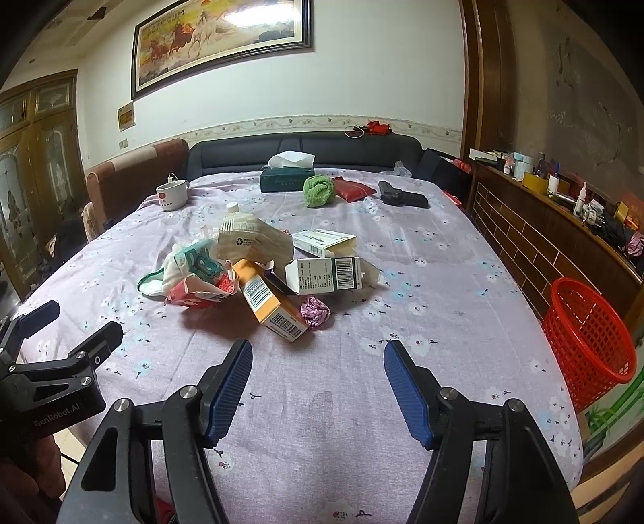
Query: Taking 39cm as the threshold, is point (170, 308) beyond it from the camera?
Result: no
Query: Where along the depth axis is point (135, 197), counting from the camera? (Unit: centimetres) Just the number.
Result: 131.9
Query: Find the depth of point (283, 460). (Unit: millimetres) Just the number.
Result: 133
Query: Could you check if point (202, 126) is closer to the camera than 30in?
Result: no
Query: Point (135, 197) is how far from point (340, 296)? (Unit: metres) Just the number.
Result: 1.765
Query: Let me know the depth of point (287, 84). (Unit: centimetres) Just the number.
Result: 142.8
